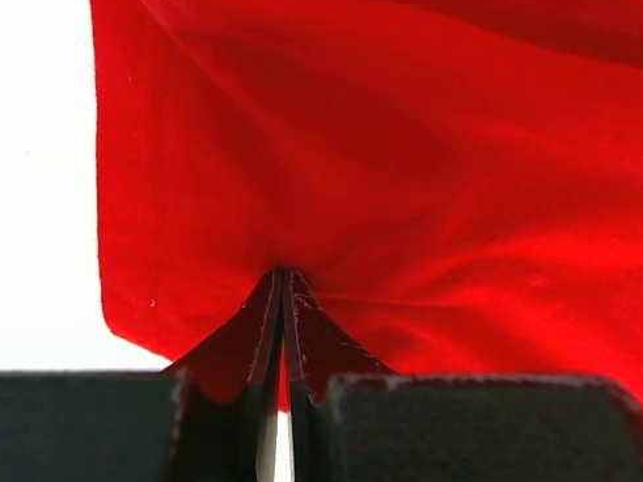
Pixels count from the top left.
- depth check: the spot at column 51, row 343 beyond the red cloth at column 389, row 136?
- Yes
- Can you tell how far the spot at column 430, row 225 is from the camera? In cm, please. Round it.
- Approximately 12 centimeters
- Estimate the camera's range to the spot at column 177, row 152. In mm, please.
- Approximately 131 millimeters
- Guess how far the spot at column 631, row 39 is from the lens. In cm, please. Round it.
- Approximately 9 centimeters
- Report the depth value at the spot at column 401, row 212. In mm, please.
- Approximately 122 millimeters
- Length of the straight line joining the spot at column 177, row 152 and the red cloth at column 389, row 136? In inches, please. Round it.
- Approximately 2 inches
